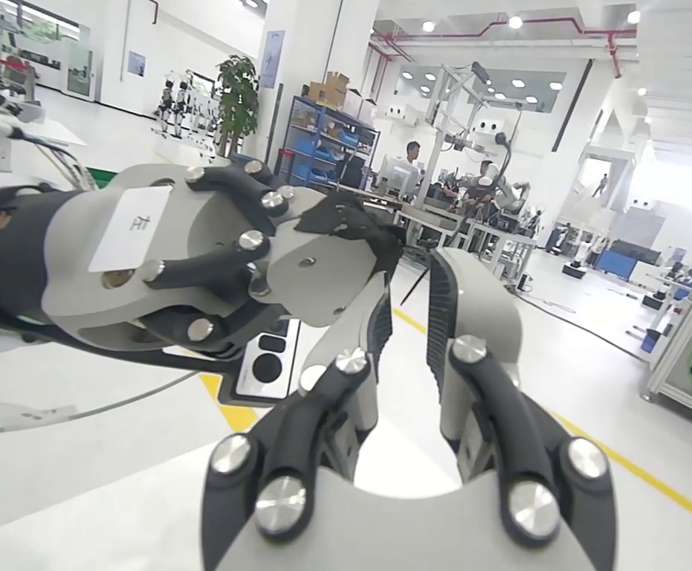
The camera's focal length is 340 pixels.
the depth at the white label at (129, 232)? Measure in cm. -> It's roughly 13.9 cm from the lens.
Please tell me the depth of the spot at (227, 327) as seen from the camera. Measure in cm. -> Close to 12.8 cm.
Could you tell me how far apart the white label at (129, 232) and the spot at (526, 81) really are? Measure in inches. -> Somewhere around 296.9 in.
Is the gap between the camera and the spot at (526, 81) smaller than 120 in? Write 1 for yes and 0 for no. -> 0
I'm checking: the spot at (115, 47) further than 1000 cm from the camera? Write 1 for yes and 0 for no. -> 0
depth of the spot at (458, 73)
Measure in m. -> The depth is 3.665 m.
